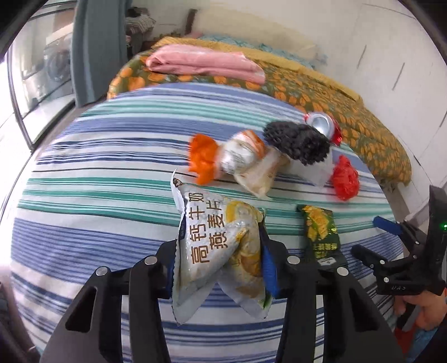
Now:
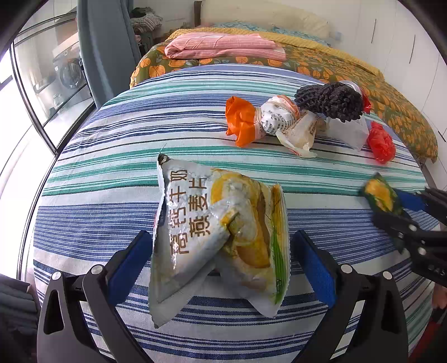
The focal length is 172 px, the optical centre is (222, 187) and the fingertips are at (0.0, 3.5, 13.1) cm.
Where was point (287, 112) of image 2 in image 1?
[249, 153]
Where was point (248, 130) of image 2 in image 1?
[208, 170]
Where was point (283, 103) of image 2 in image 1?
[247, 142]
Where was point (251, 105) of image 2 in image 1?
[214, 143]
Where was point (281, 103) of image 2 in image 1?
[245, 142]
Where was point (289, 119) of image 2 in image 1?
[249, 160]
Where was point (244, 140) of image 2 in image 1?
[204, 179]
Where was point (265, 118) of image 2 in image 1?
[225, 159]
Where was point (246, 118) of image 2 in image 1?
[207, 157]
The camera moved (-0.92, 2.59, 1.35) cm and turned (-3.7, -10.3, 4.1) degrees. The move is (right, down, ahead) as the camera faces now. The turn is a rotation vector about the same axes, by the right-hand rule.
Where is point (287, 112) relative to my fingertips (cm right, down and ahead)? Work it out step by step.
In image 1: (249, 153)
Lens distortion: too large to triangulate
Estimated depth ≈ 15.6 cm
Right of the camera ≈ 6.6 cm
Down from the camera ≈ -7.7 cm
Offset = (right, down, depth) − fingertips = (6.6, -7.7, 15.6) − (0.0, 3.5, 13.1) = (6.6, -11.2, 2.5) cm
Would closing now pinch that exact spot? no
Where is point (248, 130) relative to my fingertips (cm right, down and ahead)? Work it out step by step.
In image 1: (208, 170)
Lens distortion: too large to triangulate
Estimated depth ≈ 15.4 cm
Right of the camera ≈ 2.4 cm
Down from the camera ≈ -5.3 cm
Offset = (right, down, depth) − fingertips = (2.4, -5.3, 15.4) − (0.0, 3.5, 13.1) = (2.4, -8.8, 2.3) cm
Would closing now pinch that exact spot? no
